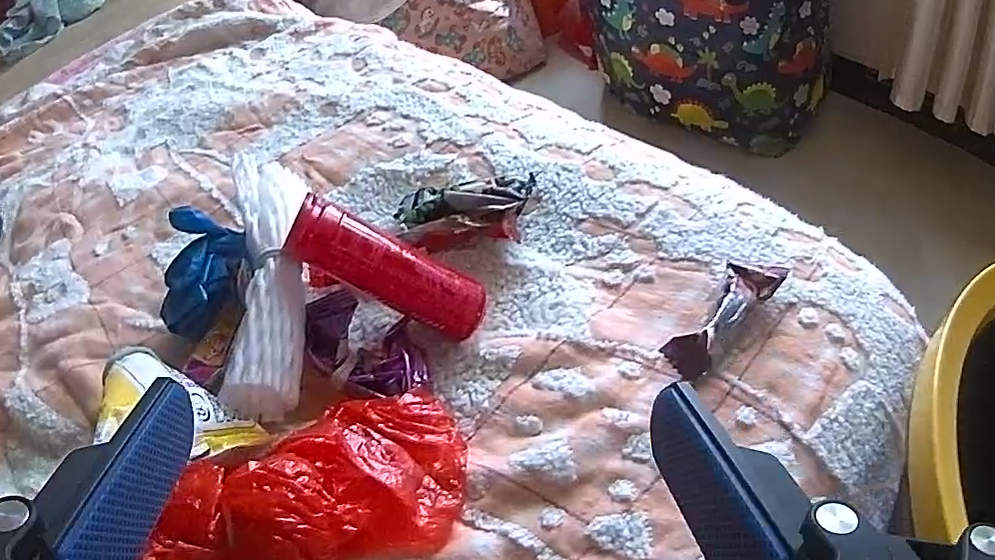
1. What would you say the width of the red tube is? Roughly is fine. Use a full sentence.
Width-wise, the red tube comes in at 26 millimeters.
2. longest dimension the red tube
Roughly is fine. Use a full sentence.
The span of the red tube along its longest direction is 92 millimeters.
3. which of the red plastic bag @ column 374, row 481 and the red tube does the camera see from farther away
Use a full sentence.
In terms of distance to the camera, between the red plastic bag @ column 374, row 481 and the red tube the larger belongs to the red tube.
